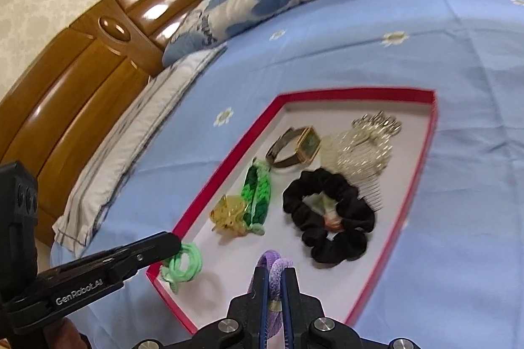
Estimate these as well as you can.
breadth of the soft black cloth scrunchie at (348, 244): 0.049 m
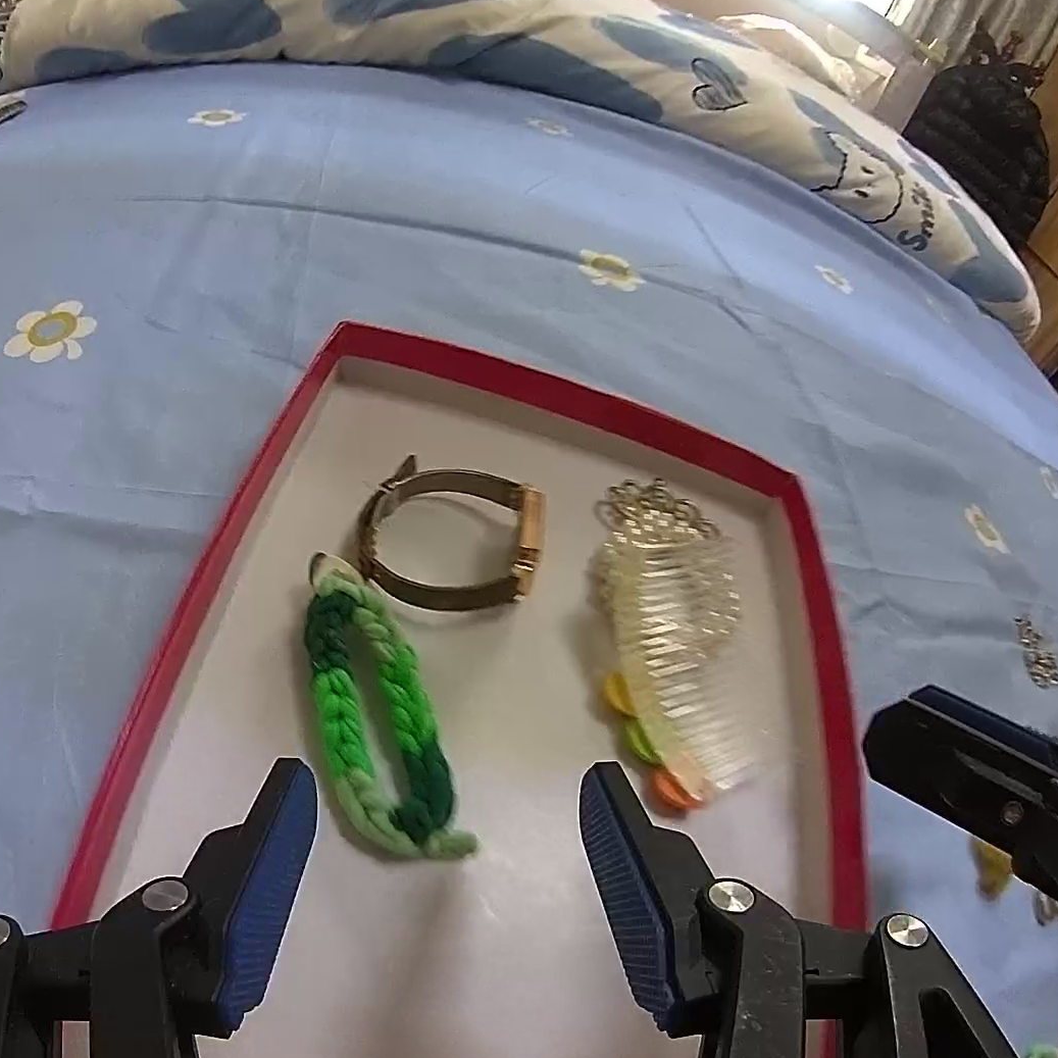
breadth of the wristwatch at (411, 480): 0.060 m
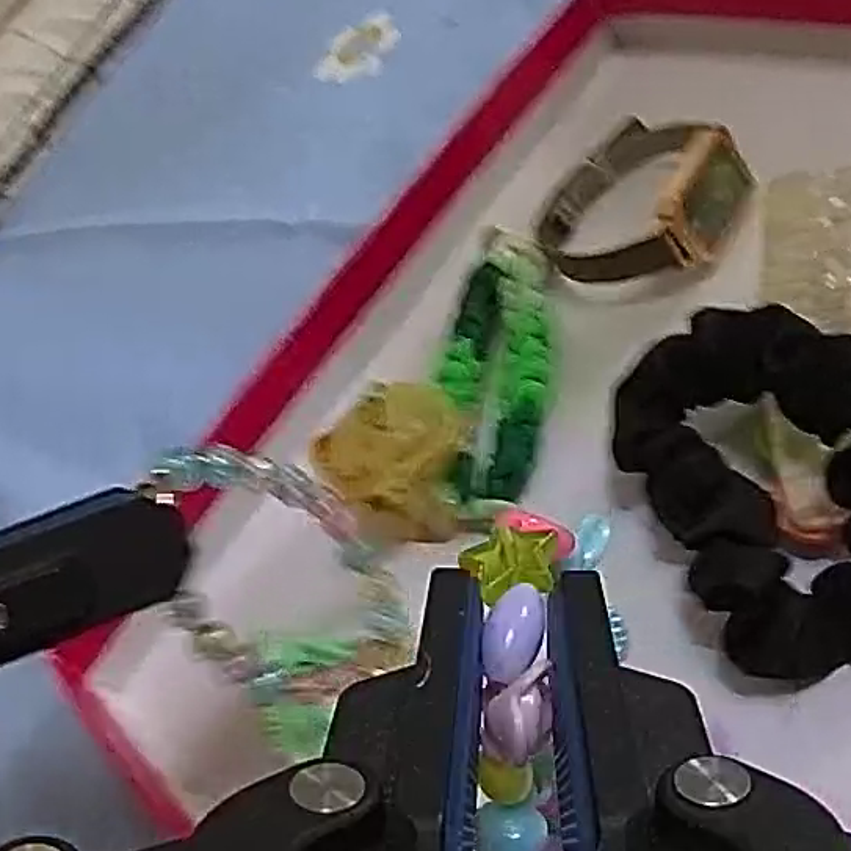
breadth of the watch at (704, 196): 0.058 m
